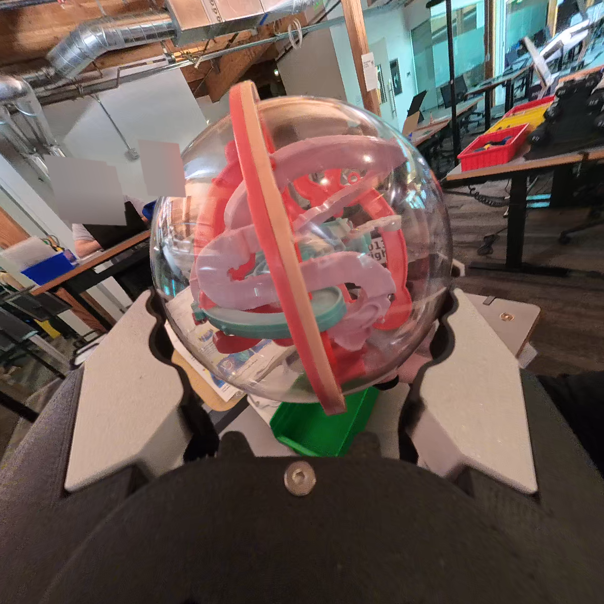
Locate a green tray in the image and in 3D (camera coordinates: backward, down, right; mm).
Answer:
[323, 428], at (-709, 353, 61)

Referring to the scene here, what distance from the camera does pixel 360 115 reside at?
0.333ft

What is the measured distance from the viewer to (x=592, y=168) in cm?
169.6

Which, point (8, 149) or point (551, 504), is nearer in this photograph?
point (551, 504)

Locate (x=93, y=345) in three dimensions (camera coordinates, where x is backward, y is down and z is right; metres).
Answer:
(-1.925, 0.333, -1.586)

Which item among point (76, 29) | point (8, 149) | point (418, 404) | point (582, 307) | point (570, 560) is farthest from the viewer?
point (8, 149)

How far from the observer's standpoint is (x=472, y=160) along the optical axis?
5.237ft

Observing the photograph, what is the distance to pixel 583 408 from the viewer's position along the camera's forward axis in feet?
1.128

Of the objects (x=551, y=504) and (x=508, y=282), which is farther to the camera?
(x=508, y=282)

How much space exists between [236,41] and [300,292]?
6.379 meters

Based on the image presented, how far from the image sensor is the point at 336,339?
0.095 m

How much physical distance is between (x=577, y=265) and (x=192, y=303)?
2454mm

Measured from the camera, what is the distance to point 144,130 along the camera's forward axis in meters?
3.912

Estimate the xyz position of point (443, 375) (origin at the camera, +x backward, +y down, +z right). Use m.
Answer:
(-0.075, 0.022, 0.042)

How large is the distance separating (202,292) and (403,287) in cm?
7.8

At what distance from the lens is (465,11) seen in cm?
494.0

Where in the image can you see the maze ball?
[300,248]

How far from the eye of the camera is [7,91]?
2007mm

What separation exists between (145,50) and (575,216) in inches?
223.75
